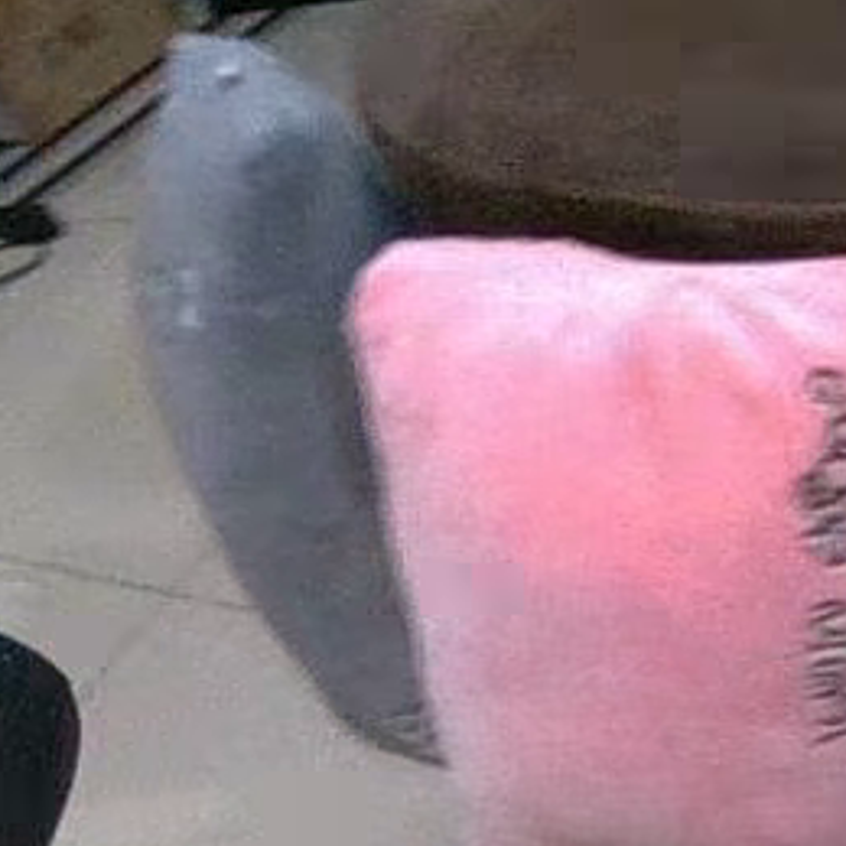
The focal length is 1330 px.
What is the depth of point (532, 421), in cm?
47.3
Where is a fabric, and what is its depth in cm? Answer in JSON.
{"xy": [271, 206], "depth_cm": 60.3}
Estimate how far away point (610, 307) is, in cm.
45.6
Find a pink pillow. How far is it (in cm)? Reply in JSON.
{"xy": [710, 499], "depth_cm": 43.7}
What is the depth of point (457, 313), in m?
0.50
